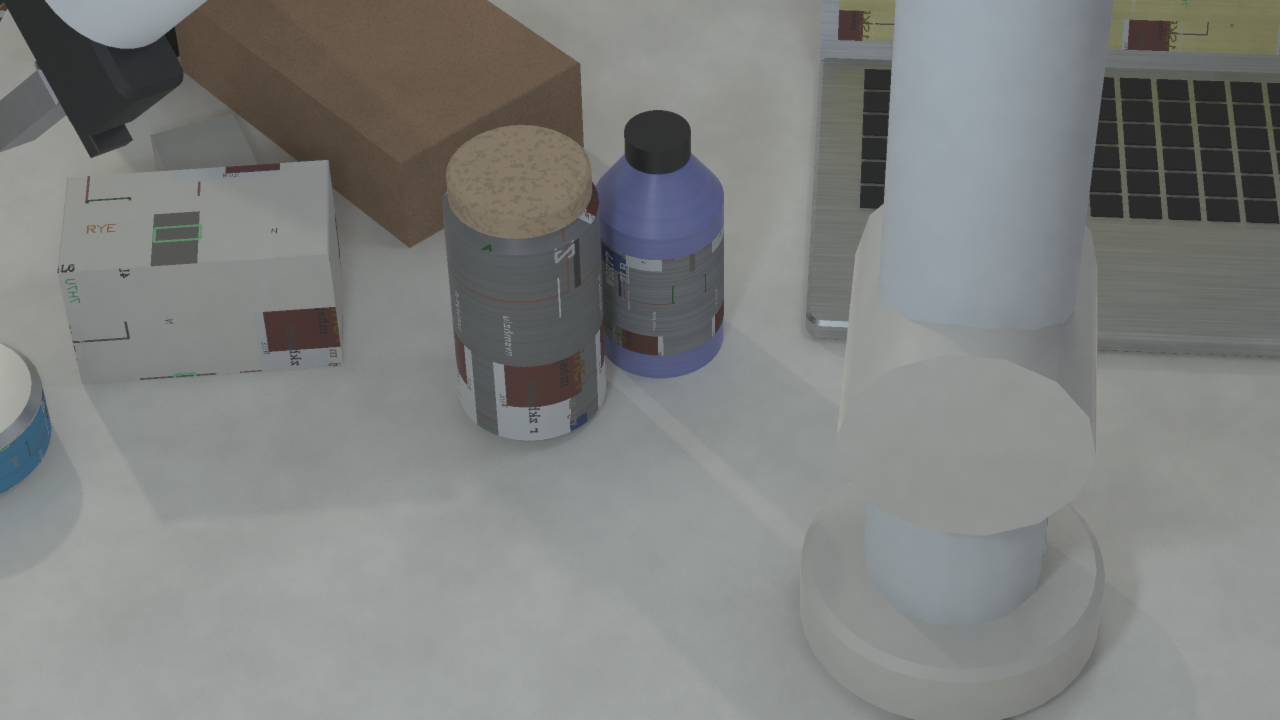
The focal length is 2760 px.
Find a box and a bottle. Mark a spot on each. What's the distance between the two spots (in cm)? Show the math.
Box: at (202, 271), depth ≈ 126.7 cm
Bottle: at (661, 252), depth ≈ 125.1 cm
Gap in the image plane ≈ 21.1 cm
Depth gap = 126.7 - 125.1 = 1.6 cm
Straight-line distance = √(gap in the image plane² + depth gap²) = √(21.1² + 1.6²) = 21.2 cm
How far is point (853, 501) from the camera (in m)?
1.199
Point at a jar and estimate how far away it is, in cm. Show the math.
Location: (525, 282)
Opposite edges: (516, 125), (533, 439)
Size in pixels = √((533 - 516)² + (439 - 125)²) = 314 px
Physical size ≈ 14.8 cm
Distance = focal length × physical size / size in pixels = 2760 × 14.8 / 314 = 130.1 cm
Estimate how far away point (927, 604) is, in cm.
114.1
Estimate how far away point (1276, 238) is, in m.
1.352
